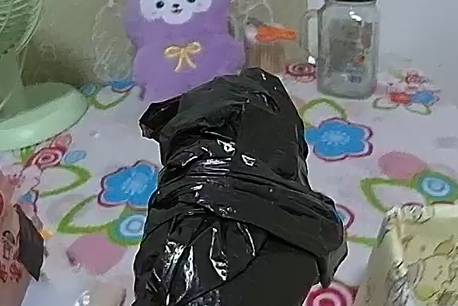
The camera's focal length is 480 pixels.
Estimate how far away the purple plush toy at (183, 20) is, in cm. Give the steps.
True size ≈ 13.1 cm
Endpoints: (129, 36), (228, 8)
Size in the image = sqrt((228 - 129)^2 + (36 - 8)^2) = 103 px
Distance = focal length * true size / size in the image = 480 * 13.1 / 103 = 61.0 cm
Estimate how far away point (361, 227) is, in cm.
38.9
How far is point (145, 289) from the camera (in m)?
0.10
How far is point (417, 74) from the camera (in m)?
0.65
